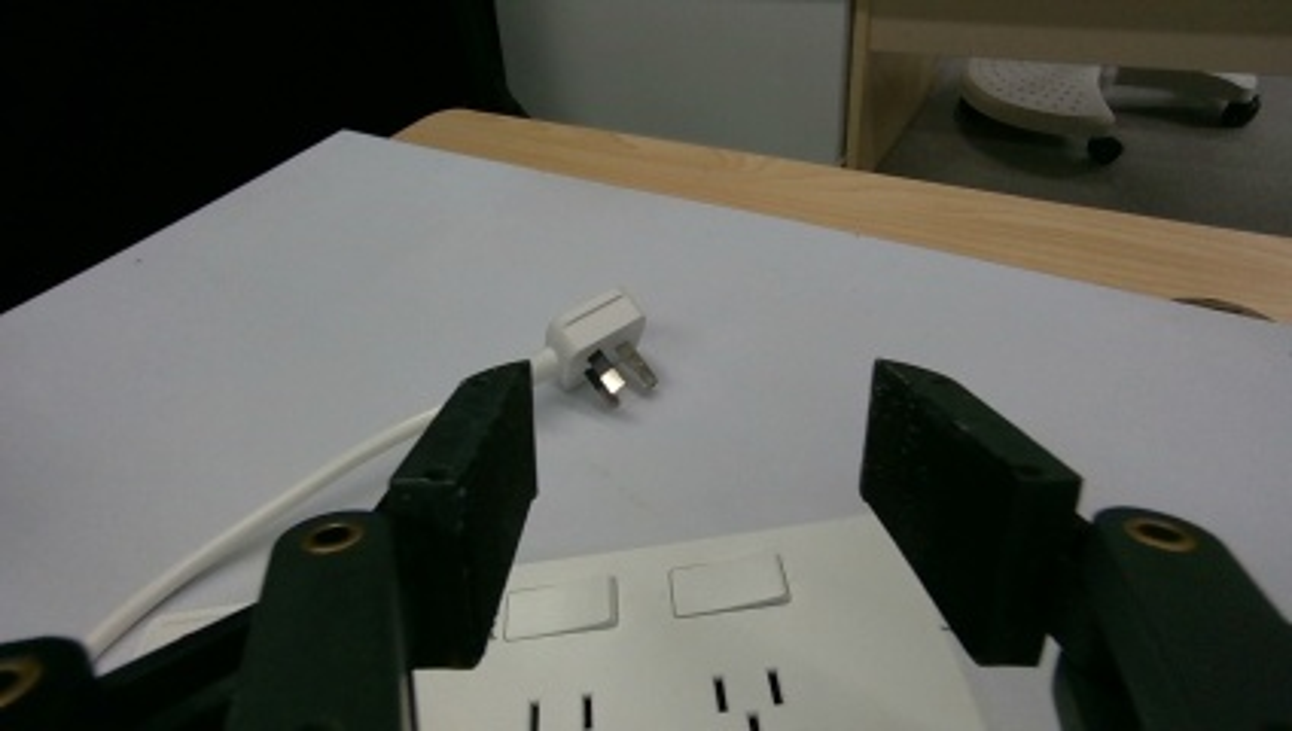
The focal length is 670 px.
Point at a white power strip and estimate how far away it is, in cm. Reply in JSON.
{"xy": [766, 632], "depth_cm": 16.1}
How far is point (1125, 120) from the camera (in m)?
1.509
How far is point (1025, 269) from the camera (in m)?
0.285
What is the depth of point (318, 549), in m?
0.067
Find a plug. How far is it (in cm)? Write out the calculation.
Pixel: (589, 354)
Endpoints: (581, 306), (599, 395)
Size in the image = sqrt((599 - 581)^2 + (395 - 306)^2) = 91 px
Physical size ≈ 3.6 cm
Distance from the camera = focal length * physical size / size in the image = 670 * 3.6 / 91 = 26.5 cm
